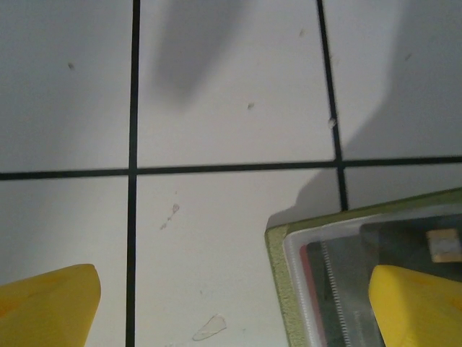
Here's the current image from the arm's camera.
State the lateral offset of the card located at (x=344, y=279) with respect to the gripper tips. Right 1.8 in
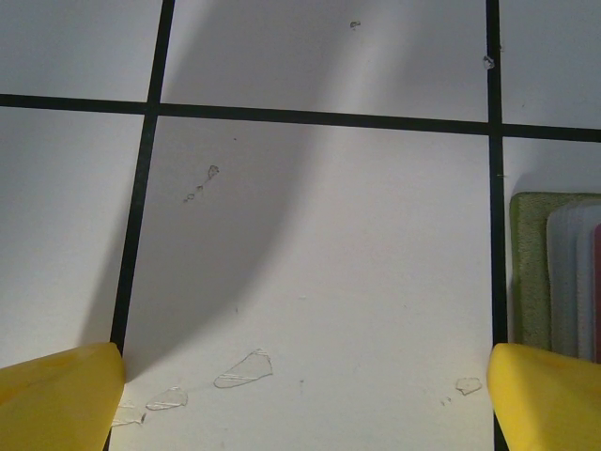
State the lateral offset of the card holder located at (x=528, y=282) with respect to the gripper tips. Right 2.3 in
